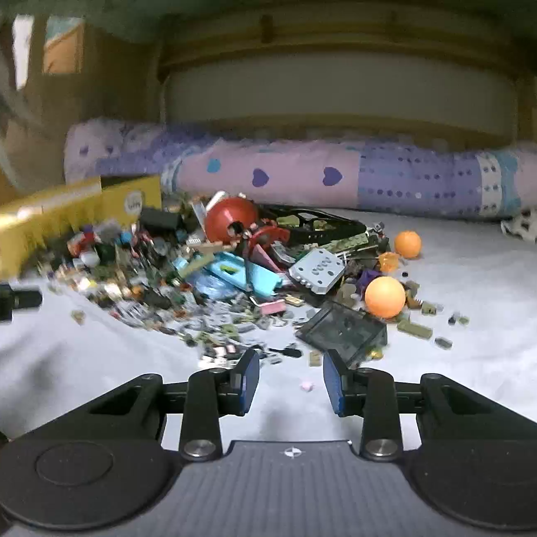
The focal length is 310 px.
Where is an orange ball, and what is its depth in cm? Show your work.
Location: (385, 293)
Endpoints: (365, 290), (404, 303)
Apparent span = √((404 - 365)² + (303 - 290)²) = 41 px
Physical span ≈ 4.0 cm
Distance = focal length · physical span / apparent span = 310 · 4.0 / 41 = 30.2 cm
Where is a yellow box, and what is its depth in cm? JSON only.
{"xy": [57, 207], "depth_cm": 44.4}
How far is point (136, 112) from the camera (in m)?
1.286
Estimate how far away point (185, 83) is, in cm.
138.8
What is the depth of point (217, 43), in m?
1.220
